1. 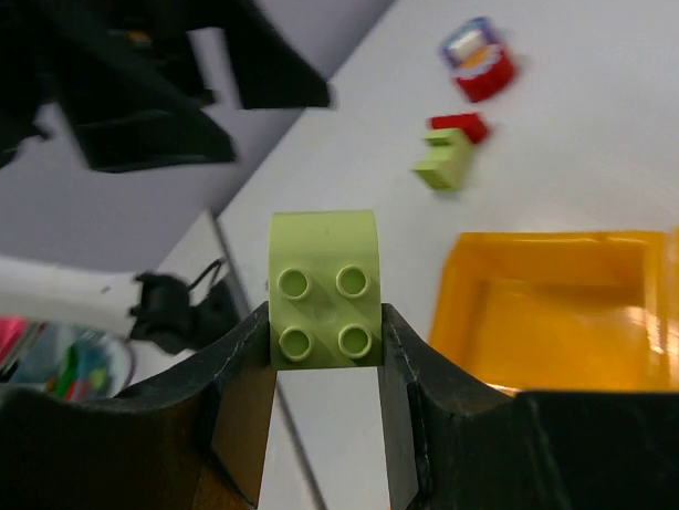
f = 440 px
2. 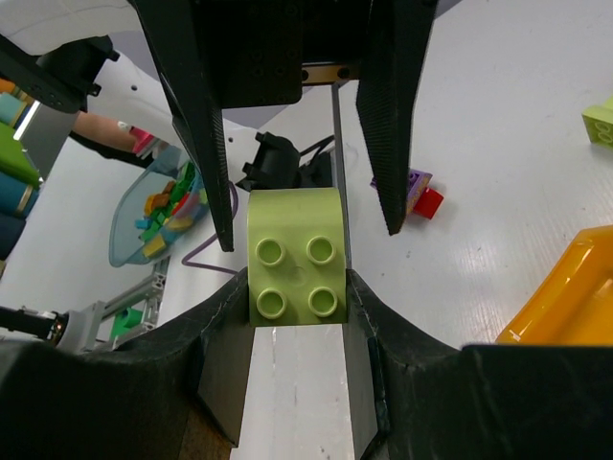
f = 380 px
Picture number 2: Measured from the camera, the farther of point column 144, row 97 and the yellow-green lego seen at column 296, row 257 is point column 144, row 97.
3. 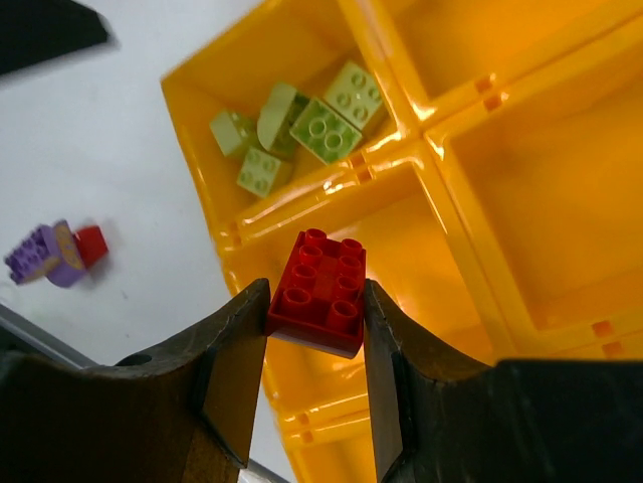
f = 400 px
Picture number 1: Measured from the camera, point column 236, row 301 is 641 millimetres away.
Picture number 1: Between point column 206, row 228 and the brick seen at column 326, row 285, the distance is 722 millimetres.
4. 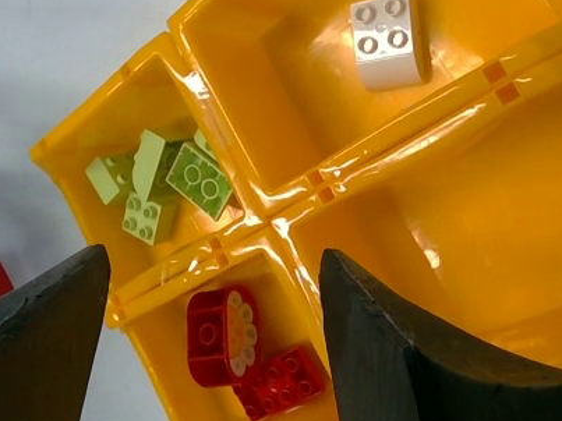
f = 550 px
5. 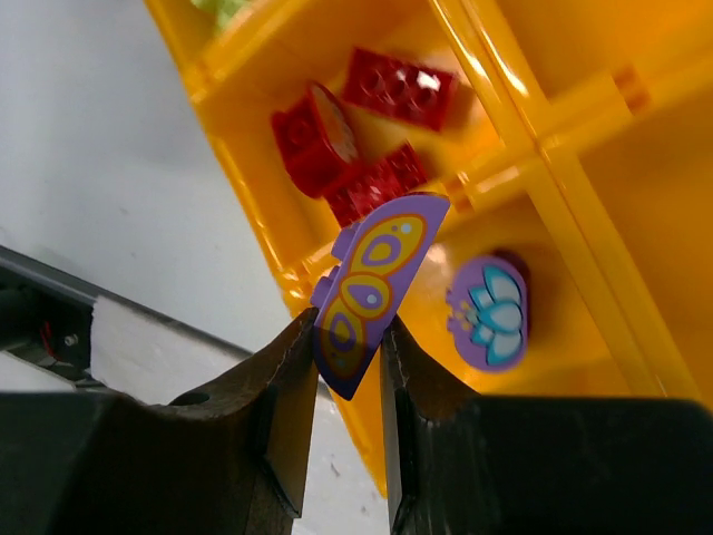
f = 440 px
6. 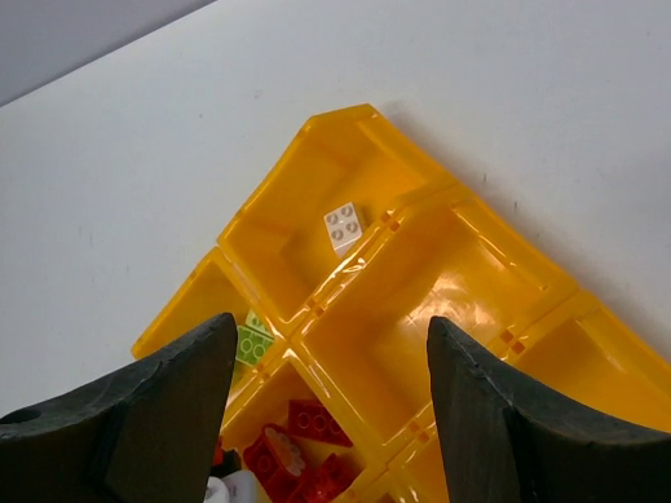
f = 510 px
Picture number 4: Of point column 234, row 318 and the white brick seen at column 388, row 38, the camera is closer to the white brick seen at column 388, row 38.
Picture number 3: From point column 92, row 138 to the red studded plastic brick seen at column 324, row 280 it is 379 millimetres.
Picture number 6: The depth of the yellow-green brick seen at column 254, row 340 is 486 millimetres.
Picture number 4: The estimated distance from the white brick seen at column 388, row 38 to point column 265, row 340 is 210 millimetres.
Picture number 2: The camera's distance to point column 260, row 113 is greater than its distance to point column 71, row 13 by 530 millimetres.
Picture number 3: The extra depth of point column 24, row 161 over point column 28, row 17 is 315 millimetres.
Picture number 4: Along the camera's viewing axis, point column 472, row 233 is 307 millimetres out.
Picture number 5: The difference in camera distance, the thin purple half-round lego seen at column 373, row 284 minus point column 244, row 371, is 30 millimetres.
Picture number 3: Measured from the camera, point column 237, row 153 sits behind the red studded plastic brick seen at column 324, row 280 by 155 millimetres.
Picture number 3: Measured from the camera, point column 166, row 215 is 370 millimetres away.
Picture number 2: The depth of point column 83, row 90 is 389 millimetres.
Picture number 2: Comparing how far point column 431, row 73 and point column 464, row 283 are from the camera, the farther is point column 431, row 73.
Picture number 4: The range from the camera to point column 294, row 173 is 299 millimetres.
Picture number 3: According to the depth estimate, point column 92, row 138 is 410 millimetres from the camera.
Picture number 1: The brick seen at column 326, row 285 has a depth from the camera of 123 millimetres.
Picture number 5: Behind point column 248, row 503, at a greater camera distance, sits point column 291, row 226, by 218 millimetres.
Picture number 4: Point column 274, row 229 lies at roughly 276 millimetres from the camera.
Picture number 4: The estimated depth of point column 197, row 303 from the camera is 359 millimetres.
